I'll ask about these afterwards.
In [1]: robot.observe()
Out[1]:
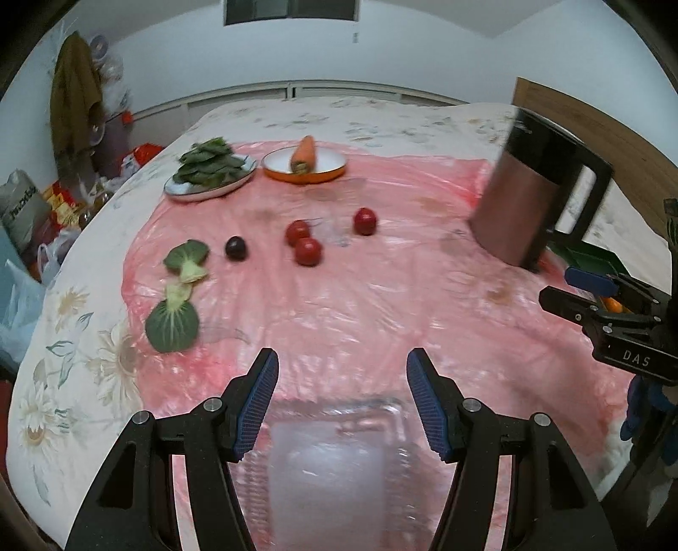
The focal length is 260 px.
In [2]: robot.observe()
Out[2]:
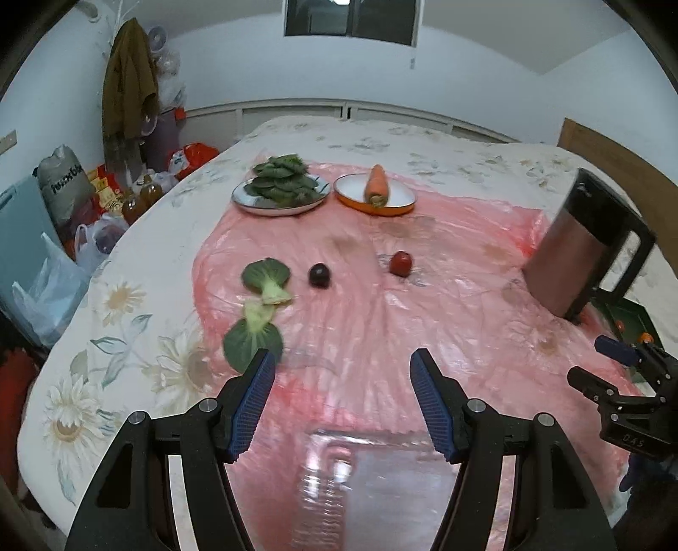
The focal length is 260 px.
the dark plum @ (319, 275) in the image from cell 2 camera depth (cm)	30.6
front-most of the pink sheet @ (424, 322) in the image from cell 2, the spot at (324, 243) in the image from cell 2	pink sheet @ (424, 322) in the image from cell 2
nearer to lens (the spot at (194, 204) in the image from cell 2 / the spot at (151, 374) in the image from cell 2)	spot at (151, 374) in the image from cell 2
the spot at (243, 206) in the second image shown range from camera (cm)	41.9
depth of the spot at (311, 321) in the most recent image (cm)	27.5
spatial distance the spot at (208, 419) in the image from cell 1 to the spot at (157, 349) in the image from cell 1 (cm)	19.0
